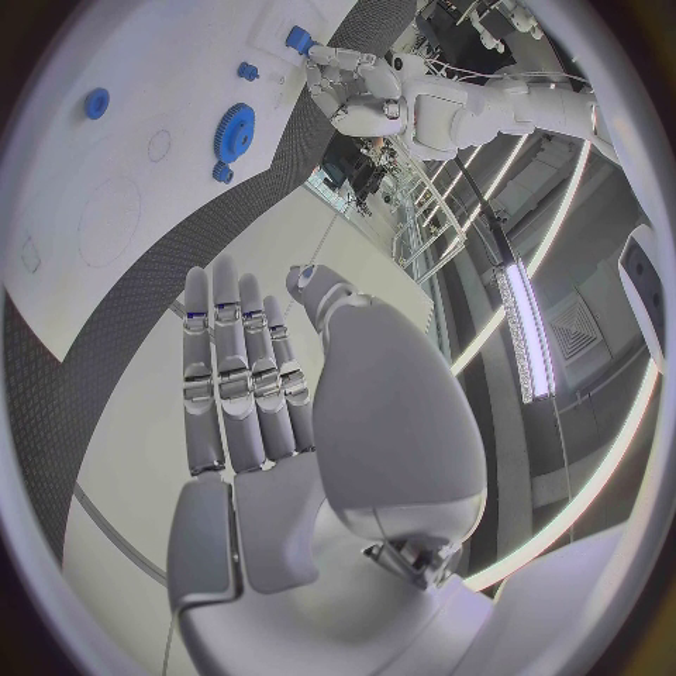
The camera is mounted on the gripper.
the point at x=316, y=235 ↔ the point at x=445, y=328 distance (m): 2.16
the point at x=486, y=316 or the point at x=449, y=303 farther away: point at x=449, y=303
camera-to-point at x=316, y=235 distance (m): 1.23
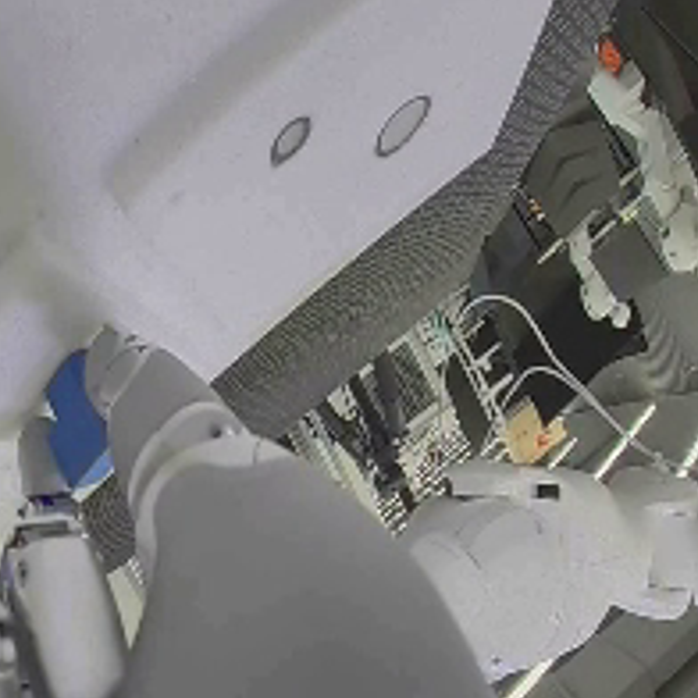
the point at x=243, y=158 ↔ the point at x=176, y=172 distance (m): 0.02
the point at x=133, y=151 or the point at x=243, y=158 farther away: point at x=243, y=158
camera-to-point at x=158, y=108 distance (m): 0.09
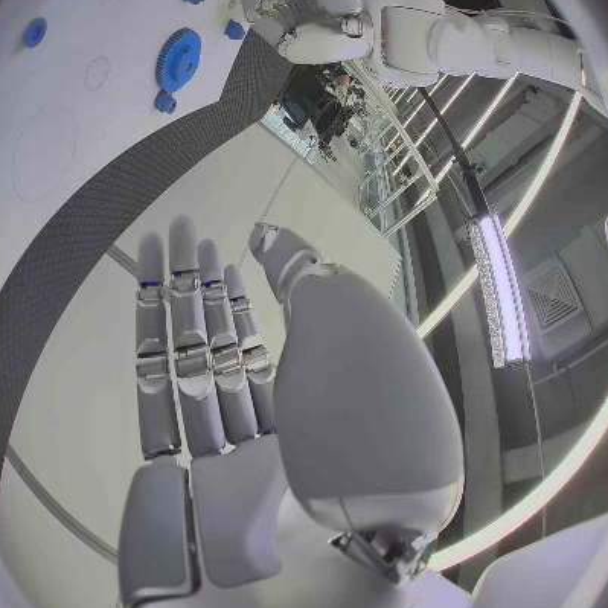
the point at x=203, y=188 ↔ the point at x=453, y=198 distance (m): 3.31
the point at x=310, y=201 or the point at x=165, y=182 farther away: point at x=310, y=201
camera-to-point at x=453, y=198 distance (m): 2.53
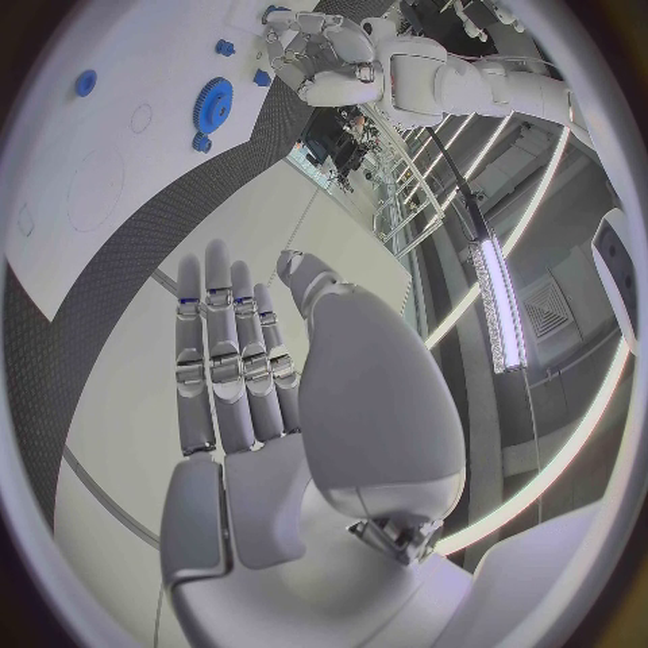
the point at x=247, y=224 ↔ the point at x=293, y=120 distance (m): 0.78
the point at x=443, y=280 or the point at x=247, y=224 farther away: point at x=443, y=280
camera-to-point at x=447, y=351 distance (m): 2.01
